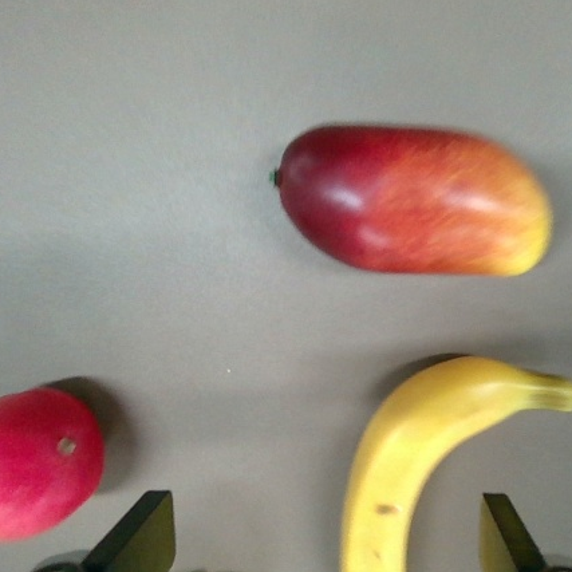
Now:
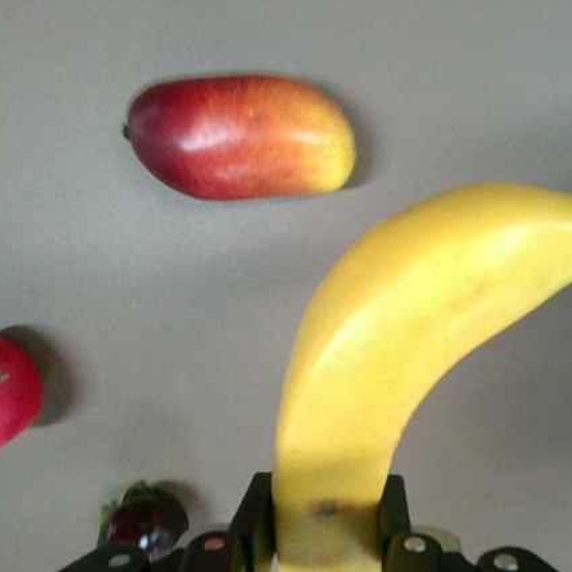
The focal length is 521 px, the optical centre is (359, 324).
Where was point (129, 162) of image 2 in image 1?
[254, 207]
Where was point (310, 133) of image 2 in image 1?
[513, 210]
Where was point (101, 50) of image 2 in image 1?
[245, 75]
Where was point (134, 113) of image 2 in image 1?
[294, 157]
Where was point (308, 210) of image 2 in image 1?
[461, 288]
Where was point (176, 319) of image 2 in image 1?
[278, 392]
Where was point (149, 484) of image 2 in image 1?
out of view
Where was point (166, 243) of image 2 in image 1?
[283, 304]
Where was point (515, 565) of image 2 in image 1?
on the gripper
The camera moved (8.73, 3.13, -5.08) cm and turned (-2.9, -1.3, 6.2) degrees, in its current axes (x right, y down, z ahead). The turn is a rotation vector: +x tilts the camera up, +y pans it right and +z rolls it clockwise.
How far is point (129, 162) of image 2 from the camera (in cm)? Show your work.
In image 1: (254, 207)
Lens distortion: small
With the camera's turn undone = (254, 207) rotated by (2.9, 1.3, -6.2) degrees = (252, 191)
Parallax in x = 252 − 129 = 123 px
Pixels from centre = 252 − 359 = -107 px
Depth = (focal length × move right − pixels from centre × move ahead) / parallax = (521 × 8.73 − (-107) × (-5.08)) / 123 = (4548.33 − 543.56) / 123 = 4004.77 / 123 = 32.6 cm
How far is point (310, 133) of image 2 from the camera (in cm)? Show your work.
In image 1: (513, 210)
Lens distortion: small
With the camera's turn undone = (513, 210) rotated by (2.9, 1.3, -6.2) degrees = (513, 164)
Parallax in x = 513 − 310 = 203 px
Pixels from centre = 513 − 359 = 154 px
Depth = (focal length × move right − pixels from centre × move ahead) / parallax = (521 × 8.73 − 154 × (-5.08)) / 203 = (4548.33 − (-782.32)) / 203 = 5330.65 / 203 = 26.3 cm
